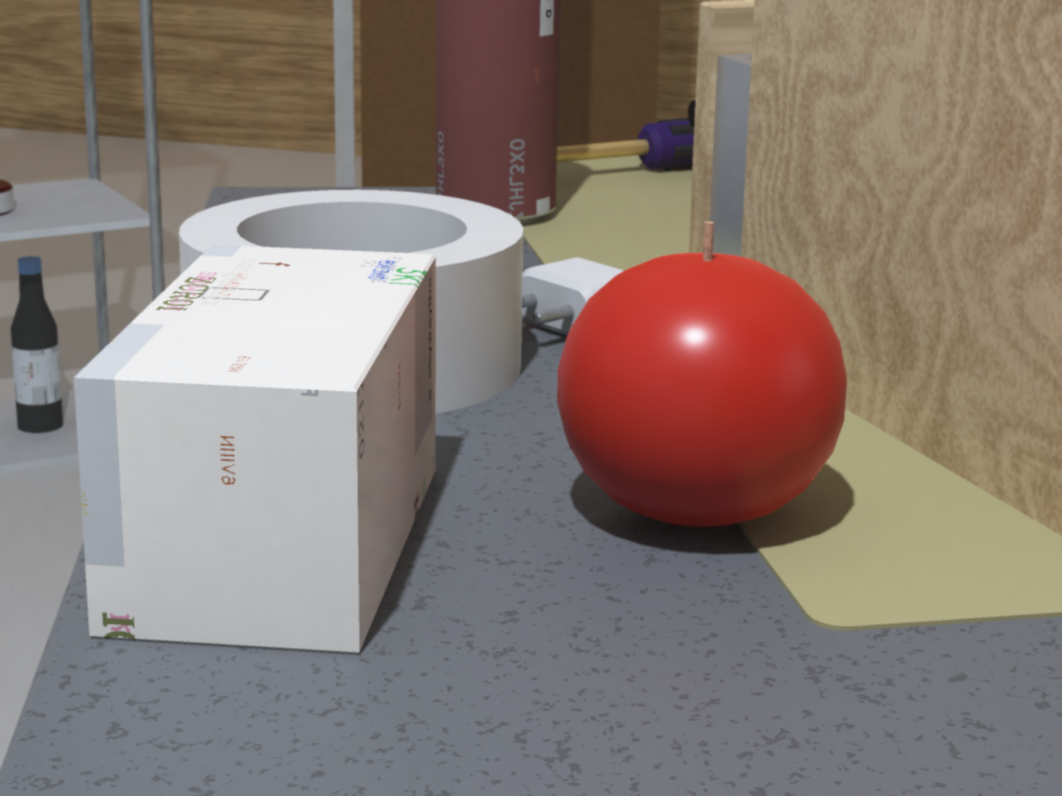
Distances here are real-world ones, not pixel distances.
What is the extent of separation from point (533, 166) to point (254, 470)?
41.9 cm

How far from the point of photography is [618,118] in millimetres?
2928

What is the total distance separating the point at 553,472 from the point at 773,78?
165 mm

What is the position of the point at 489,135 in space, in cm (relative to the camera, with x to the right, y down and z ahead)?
(-1.7, -11.1, 83.3)

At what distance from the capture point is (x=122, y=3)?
14.561 feet

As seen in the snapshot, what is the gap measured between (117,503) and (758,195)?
0.290m

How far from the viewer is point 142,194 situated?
399.4cm

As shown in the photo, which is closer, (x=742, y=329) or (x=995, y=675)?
(x=995, y=675)

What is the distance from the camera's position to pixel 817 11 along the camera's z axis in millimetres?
617

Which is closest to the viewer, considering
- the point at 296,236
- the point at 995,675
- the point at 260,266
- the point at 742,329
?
the point at 995,675

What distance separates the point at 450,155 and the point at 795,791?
488 mm

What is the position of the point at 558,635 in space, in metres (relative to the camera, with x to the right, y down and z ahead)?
(0.007, 0.057, 0.469)

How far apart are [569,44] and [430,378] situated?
239.4 cm

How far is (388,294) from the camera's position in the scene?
0.509m

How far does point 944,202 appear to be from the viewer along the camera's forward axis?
0.564 m

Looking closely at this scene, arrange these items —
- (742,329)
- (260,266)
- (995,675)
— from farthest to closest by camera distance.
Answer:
(260,266), (742,329), (995,675)

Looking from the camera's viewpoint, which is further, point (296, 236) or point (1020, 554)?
point (296, 236)

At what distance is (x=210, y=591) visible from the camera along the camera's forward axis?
0.455 meters

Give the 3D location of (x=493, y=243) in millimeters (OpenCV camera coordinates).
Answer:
(-12, -50, 632)

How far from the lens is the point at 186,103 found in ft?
14.665

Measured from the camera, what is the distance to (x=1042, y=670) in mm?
455

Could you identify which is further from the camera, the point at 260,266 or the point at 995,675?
the point at 260,266

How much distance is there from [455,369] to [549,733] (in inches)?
8.44
